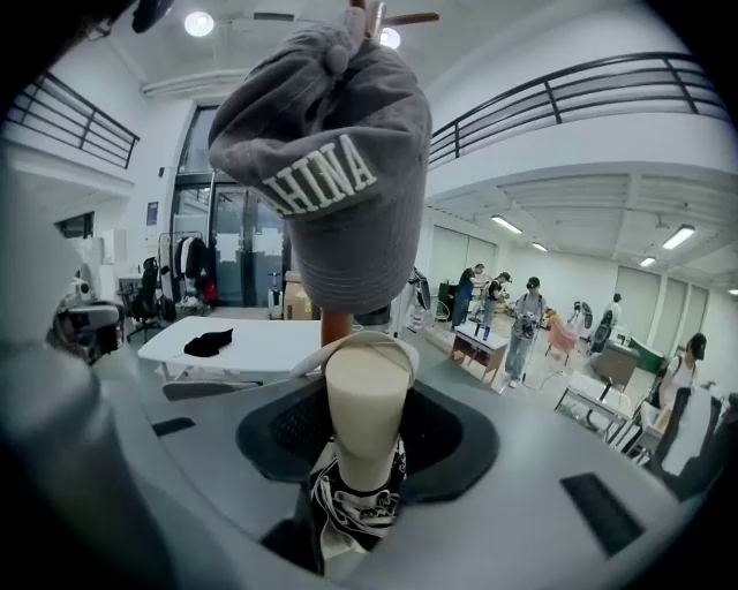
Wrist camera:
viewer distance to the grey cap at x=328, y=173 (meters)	0.07
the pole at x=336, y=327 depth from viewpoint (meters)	0.16
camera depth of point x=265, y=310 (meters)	3.19
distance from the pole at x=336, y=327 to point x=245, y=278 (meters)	3.81
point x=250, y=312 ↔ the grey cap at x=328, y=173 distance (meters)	3.73
